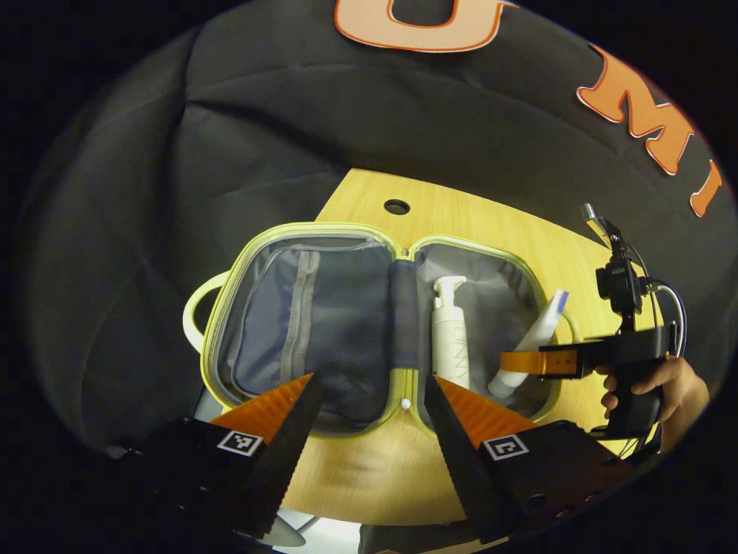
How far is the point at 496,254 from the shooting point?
0.368 meters

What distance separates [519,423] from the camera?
7.6cm

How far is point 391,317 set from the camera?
29.0 centimetres

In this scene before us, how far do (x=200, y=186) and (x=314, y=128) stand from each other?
349 mm

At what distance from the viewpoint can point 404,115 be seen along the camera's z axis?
0.389m

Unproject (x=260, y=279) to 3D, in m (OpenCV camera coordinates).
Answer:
(-0.160, 0.004, 0.340)

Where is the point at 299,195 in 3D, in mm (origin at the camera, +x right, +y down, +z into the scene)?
(-206, -272, 672)

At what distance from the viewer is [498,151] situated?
404 millimetres

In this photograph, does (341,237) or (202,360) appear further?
(341,237)

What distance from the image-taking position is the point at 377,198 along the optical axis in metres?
0.551

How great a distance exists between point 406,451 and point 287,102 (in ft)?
2.396

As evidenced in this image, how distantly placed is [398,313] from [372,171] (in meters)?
0.507

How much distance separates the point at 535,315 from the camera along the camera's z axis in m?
0.316

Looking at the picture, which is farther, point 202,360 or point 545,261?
point 545,261

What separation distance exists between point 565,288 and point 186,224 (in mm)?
999

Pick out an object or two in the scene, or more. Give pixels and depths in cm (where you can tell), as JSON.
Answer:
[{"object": "light wooden table", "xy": [362, 478]}, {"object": "white pump bottle", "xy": [450, 338], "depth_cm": 29.5}]

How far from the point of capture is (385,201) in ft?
1.785
